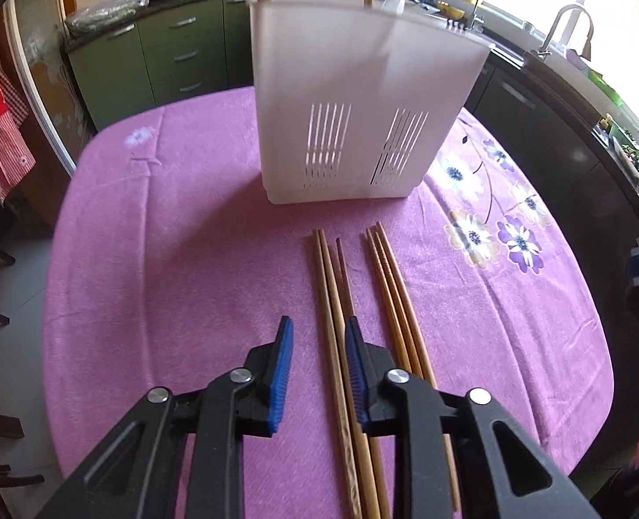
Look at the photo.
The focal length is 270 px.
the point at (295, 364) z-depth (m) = 0.16
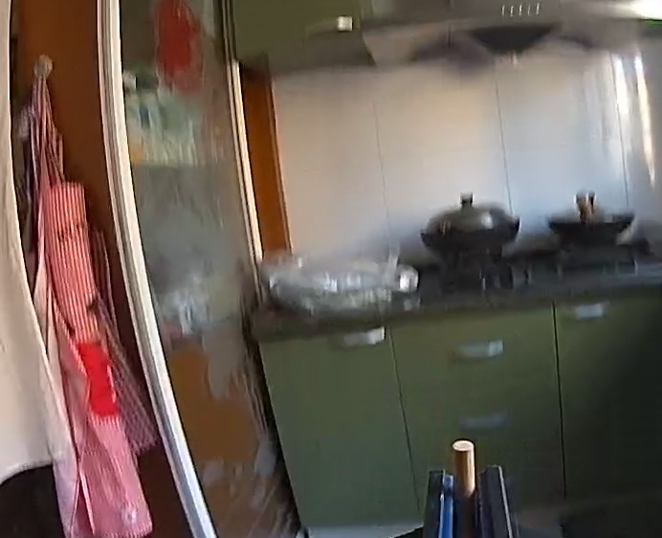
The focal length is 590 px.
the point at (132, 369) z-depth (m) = 1.22
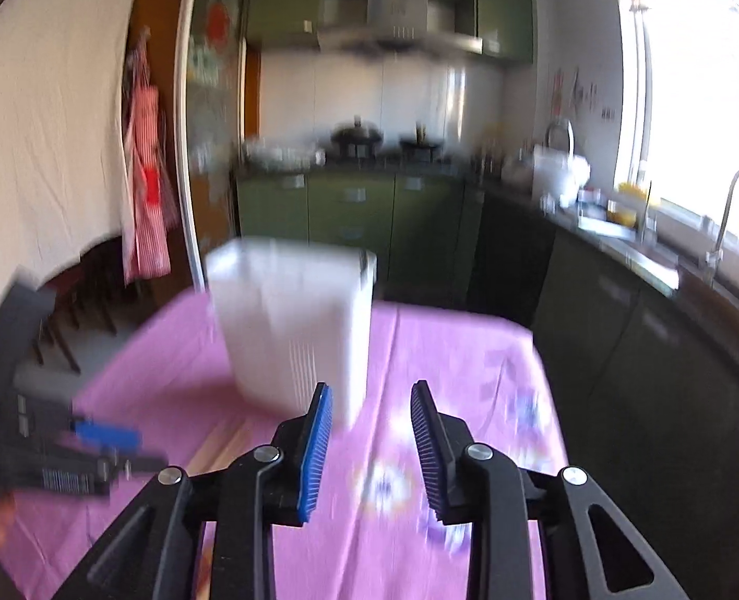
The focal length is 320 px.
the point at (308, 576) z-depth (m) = 0.17
